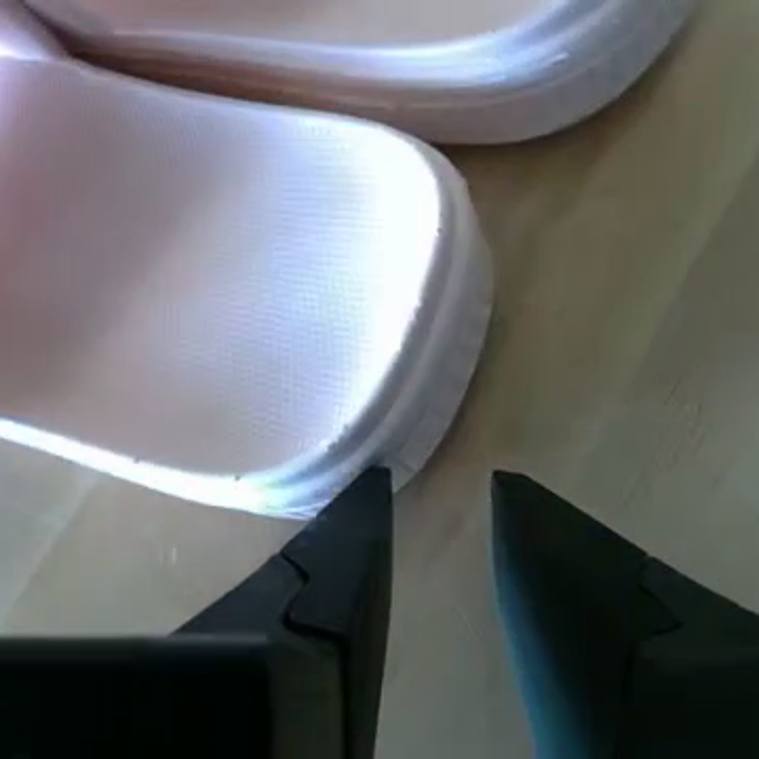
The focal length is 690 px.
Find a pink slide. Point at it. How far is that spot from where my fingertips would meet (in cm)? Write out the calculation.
Where the fingertips would meet: pixel (452, 505), depth ≈ 11.0 cm
Pink slide: pixel (152, 275), depth ≈ 13.4 cm
Ahead = object depth - fingertip depth = 13.4 - 11.0 = 2.4 cm
Right of the fingertips ≈ -5.6 cm
Down from the fingertips ≈ -4.1 cm
Straight-line distance = √(ahead² + right² + down²) = √(2.4² + (-5.6)² + (-4.1)²) = 7.3 cm
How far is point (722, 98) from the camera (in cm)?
13.4
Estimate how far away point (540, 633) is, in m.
0.080
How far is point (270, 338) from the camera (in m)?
0.122
